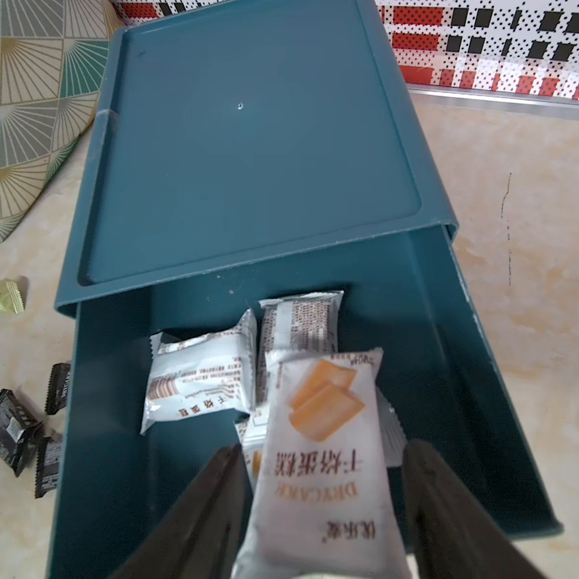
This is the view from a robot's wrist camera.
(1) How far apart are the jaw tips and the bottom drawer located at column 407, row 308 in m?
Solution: ~0.123 metres
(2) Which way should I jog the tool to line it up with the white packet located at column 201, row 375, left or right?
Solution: Left
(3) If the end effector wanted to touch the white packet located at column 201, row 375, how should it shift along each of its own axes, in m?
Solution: Left: 0.062 metres, down: 0.027 metres, forward: 0.069 metres
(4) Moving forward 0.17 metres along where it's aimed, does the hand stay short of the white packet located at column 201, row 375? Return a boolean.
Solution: False
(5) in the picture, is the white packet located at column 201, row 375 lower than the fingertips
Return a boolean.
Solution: False
